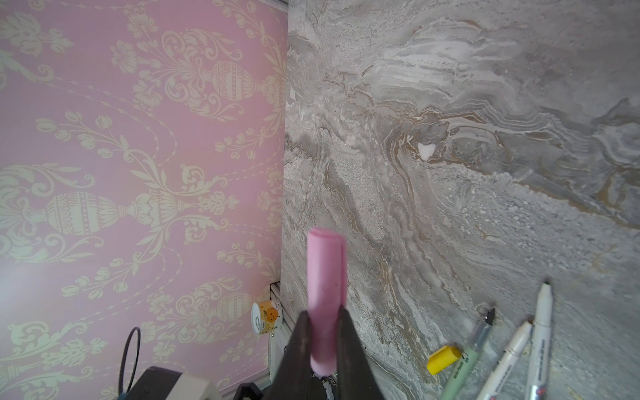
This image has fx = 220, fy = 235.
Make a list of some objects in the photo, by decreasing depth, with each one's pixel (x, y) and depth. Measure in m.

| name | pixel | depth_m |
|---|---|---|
| yellow marker cap | [446, 355] | 0.230 |
| green marker | [471, 353] | 0.209 |
| white marker | [498, 377] | 0.193 |
| white marker | [540, 384] | 0.172 |

